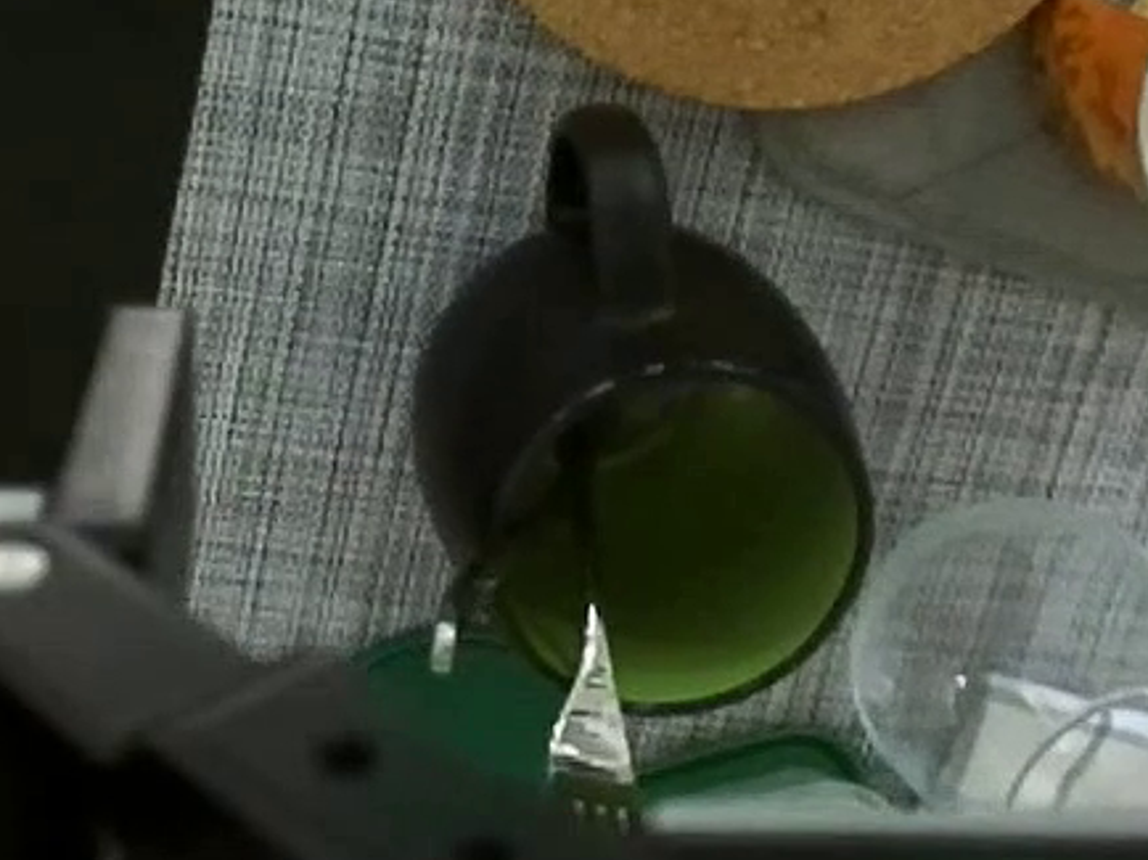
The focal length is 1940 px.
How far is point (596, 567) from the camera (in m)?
0.446
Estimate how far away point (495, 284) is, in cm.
48.0
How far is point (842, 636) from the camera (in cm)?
55.6
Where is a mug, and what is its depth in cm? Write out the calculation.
Position in the image: (625, 406)
Edge pixels: (479, 271), (797, 661)
Size in pixels = √((797 - 479)² + (661 - 271)²) = 503 px
Real size ≈ 11.7 cm
Distance from the camera = focal length × real size / size in pixels = 1940 × 11.7 / 503 = 45.1 cm
